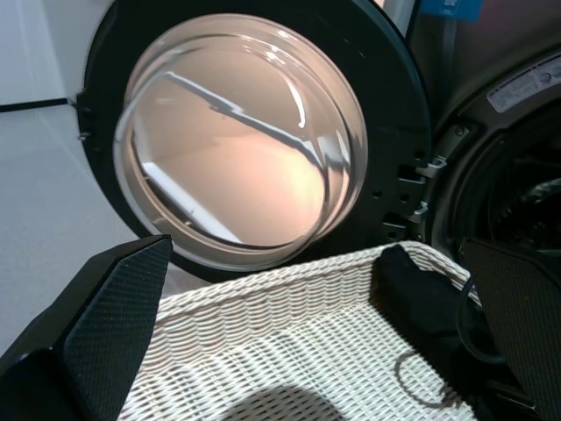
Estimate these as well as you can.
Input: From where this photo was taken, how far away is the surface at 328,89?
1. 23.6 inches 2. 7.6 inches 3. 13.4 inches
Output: 3. 13.4 inches
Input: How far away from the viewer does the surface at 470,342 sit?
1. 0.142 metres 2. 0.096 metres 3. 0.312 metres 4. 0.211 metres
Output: 3. 0.312 metres
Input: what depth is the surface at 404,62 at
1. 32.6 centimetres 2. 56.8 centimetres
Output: 1. 32.6 centimetres
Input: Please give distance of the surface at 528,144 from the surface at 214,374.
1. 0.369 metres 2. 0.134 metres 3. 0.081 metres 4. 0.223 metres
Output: 1. 0.369 metres
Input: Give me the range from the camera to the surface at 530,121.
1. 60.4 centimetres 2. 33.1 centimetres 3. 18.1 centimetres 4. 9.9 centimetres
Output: 2. 33.1 centimetres
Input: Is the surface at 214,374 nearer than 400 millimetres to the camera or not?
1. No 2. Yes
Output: 2. Yes
